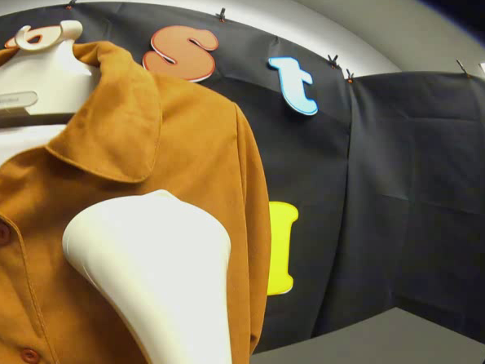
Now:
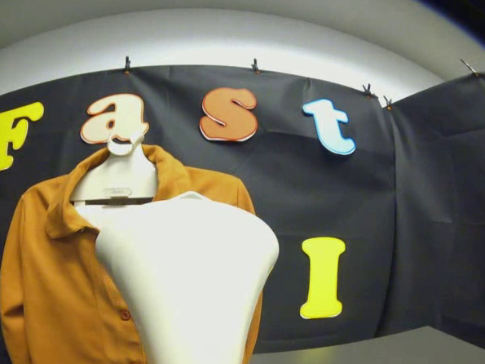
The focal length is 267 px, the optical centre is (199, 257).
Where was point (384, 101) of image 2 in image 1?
[346, 74]
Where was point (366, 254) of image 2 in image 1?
[317, 223]
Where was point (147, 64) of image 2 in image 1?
[95, 0]
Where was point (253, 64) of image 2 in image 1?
[220, 12]
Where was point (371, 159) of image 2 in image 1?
[329, 124]
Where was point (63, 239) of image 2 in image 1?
out of view
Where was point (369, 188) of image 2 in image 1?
[323, 153]
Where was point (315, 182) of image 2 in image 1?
[269, 139]
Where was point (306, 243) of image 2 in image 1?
hidden
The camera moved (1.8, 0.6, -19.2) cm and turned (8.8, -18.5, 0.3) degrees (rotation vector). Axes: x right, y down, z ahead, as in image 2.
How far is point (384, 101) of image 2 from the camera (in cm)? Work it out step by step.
In image 1: (346, 74)
Lens distortion: too large to triangulate
Depth by eye ~ 84.9 cm
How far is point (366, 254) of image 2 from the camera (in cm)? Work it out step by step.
In image 1: (317, 223)
Lens distortion: too large to triangulate
Depth by eye ~ 87.8 cm
